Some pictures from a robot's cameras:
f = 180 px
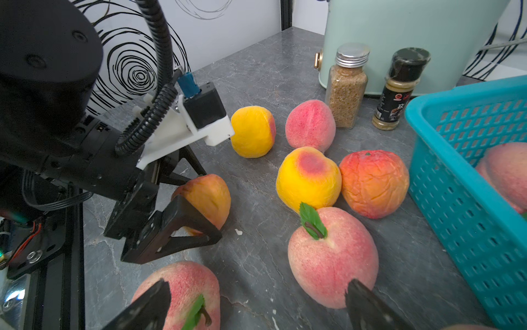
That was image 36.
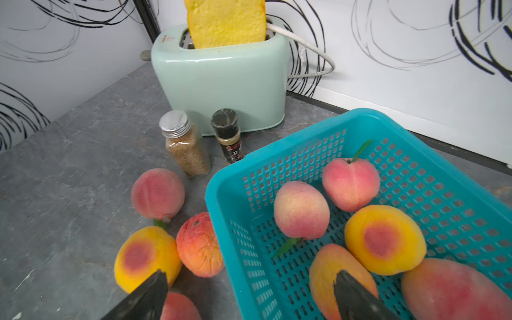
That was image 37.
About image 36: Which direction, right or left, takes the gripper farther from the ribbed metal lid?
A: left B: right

A

